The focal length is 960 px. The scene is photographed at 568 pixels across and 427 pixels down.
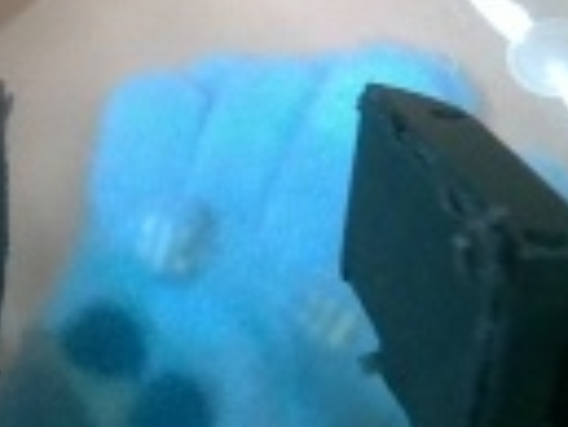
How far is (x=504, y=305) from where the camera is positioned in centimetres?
7.9

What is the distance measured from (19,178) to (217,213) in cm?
6.0

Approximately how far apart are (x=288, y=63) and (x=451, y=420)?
3.81 inches

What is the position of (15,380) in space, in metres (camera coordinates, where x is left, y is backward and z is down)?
(0.044, -0.155, 0.028)

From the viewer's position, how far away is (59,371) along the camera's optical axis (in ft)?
0.499

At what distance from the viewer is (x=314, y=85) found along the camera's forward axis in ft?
0.548

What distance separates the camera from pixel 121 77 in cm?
19.9

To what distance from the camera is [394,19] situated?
19.1 cm

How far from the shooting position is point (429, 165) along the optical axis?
0.090 metres

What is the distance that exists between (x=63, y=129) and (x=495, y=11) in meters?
0.088

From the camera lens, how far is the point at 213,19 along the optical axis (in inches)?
7.85

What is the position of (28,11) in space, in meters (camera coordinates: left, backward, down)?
(0.058, -0.210, -0.046)

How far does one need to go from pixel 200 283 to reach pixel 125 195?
0.84 inches

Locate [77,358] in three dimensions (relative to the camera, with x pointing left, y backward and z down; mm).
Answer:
(33, -152, 23)

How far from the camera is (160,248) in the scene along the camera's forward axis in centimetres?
15.6

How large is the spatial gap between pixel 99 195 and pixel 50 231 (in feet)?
0.104

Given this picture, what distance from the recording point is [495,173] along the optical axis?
0.088 m
